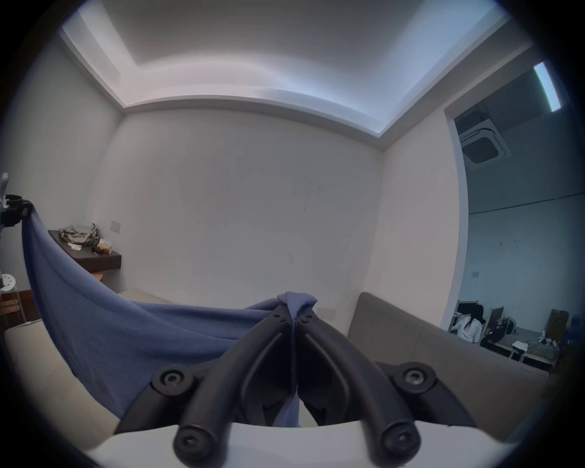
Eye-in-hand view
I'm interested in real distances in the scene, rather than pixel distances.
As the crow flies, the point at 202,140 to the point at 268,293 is one hundred forty-six centimetres.
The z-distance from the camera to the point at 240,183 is one hundred thirty-two centimetres.
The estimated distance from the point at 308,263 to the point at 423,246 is eighty-three centimetres.
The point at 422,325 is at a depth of sixty-three centimetres.
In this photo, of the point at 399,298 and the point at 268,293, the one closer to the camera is the point at 399,298.
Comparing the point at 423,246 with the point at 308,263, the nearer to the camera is the point at 423,246.
